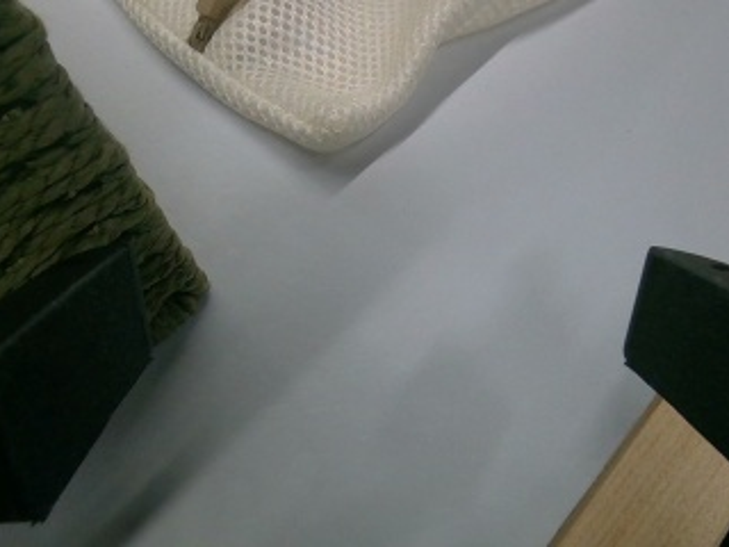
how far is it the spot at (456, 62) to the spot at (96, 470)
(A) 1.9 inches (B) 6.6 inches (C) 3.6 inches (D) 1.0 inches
B
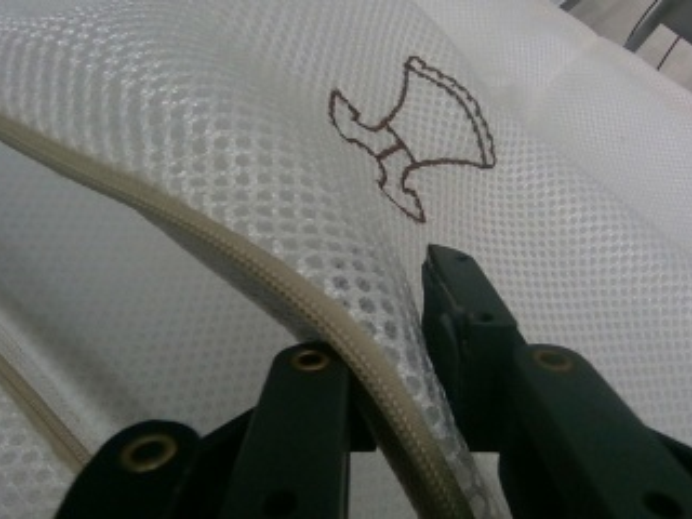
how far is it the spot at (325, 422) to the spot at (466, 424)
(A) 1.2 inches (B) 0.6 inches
A
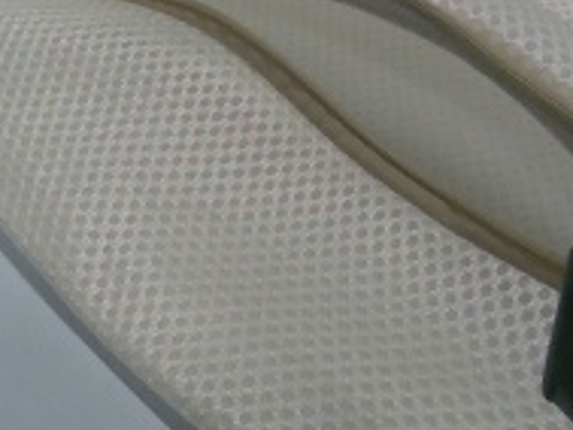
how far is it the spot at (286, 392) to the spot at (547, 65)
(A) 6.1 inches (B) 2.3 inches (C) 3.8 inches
C
